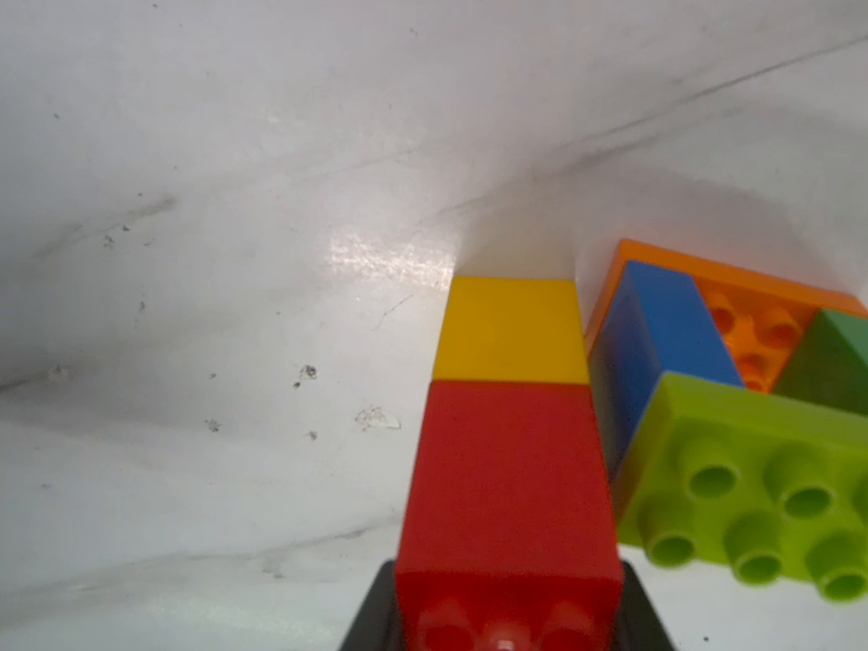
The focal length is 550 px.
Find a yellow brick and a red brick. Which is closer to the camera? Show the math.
Yellow brick: pixel (510, 327), depth: about 12.3 cm
Red brick: pixel (506, 499), depth: about 8.4 cm
Depths: 8.4 < 12.3
Closer to the camera: red brick
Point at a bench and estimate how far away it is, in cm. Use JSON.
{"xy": [73, 70], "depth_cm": 12.2}
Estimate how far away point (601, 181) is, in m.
0.13
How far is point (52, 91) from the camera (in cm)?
12.4
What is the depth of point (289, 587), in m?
0.21
